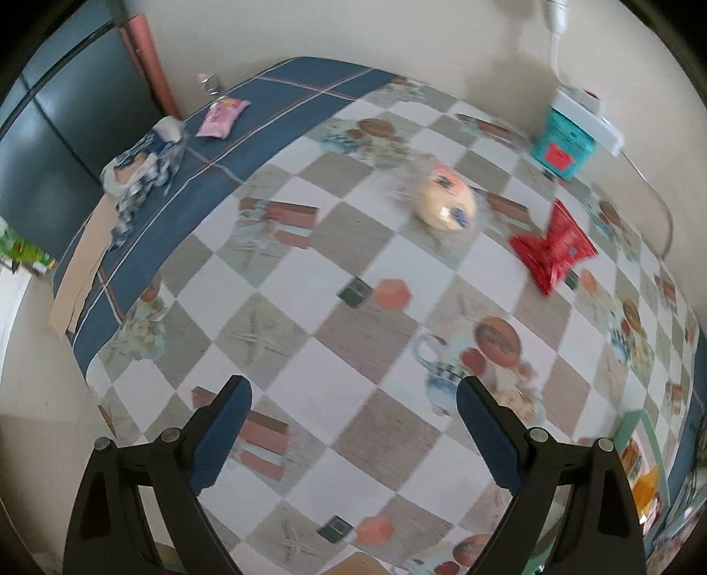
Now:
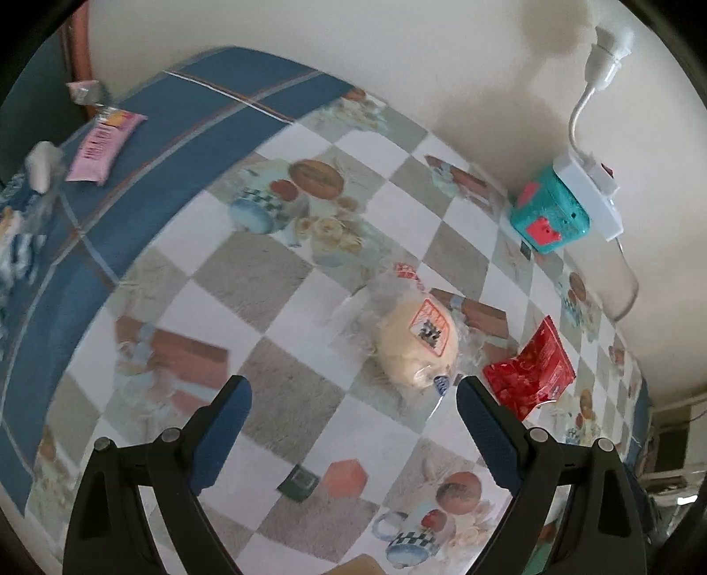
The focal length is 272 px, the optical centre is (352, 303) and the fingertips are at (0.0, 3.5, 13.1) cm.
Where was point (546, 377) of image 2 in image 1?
[561, 239]
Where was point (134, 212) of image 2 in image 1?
[253, 148]
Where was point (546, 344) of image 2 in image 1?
[558, 217]
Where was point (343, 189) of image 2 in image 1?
[394, 132]
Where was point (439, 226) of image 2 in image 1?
[466, 152]
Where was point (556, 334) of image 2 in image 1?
[569, 214]
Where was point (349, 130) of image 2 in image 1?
[397, 101]
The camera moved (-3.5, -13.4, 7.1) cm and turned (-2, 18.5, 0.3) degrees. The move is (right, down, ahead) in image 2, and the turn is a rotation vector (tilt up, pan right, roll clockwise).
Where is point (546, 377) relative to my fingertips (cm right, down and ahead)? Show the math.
In image 1: (561, 239)
Lens distortion: too large to triangulate
Estimated depth ≈ 17.7 cm
Right of the camera ≈ 16.1 cm
Down from the camera ≈ 6.1 cm
From the fingertips = (right, down, depth) − fingertips = (16.1, 6.1, 17.7) − (0.0, 3.5, 13.1) = (16.1, 2.6, 4.6) cm
Between the fingers? no
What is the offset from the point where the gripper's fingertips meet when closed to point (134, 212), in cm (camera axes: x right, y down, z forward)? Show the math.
In image 1: (253, 148)
Lens distortion: too large to triangulate
Estimated depth ≈ 16.1 cm
Right of the camera ≈ -18.0 cm
Down from the camera ≈ -7.5 cm
From the fingertips = (right, down, depth) − fingertips = (-18.0, -7.5, 16.1) − (0.0, 3.5, 13.1) = (-18.0, -11.0, 3.0) cm
Between the fingers? no
